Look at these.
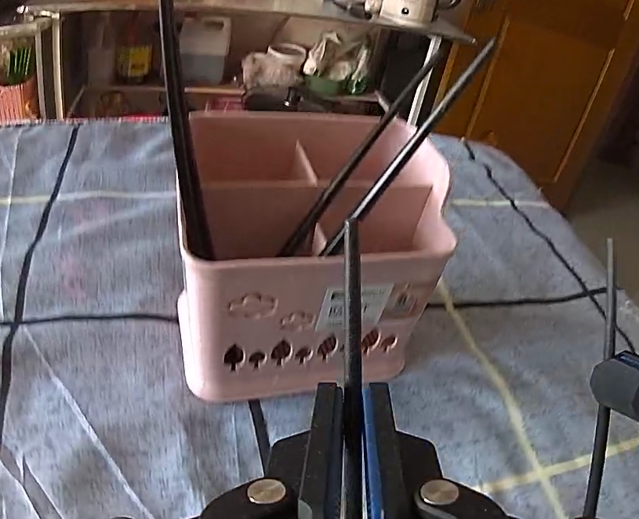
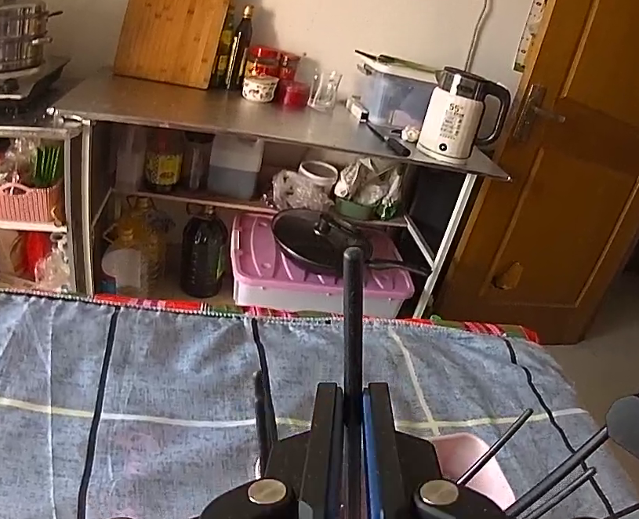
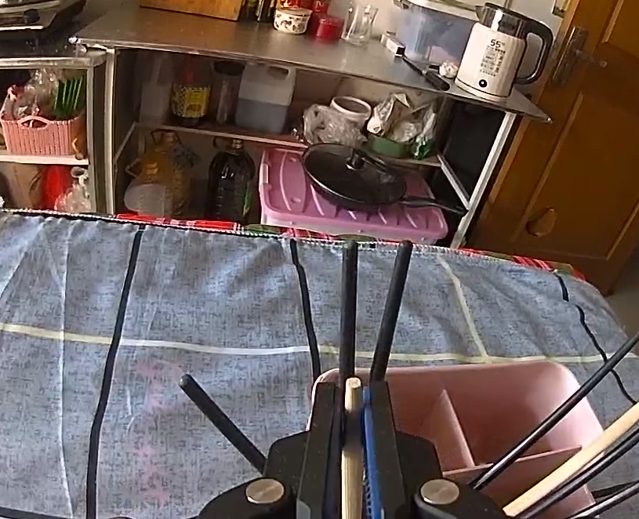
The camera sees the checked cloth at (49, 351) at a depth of 0.34 m.
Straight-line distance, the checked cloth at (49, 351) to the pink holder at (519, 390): 0.34 m.
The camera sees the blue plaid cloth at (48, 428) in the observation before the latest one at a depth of 0.36 m.
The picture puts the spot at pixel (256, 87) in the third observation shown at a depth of 1.35 m.
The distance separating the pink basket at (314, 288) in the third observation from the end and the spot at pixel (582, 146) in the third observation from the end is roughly 1.86 m.
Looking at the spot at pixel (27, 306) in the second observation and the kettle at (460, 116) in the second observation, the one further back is the kettle at (460, 116) in the second observation.
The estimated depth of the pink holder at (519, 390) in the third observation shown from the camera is 0.25 m.
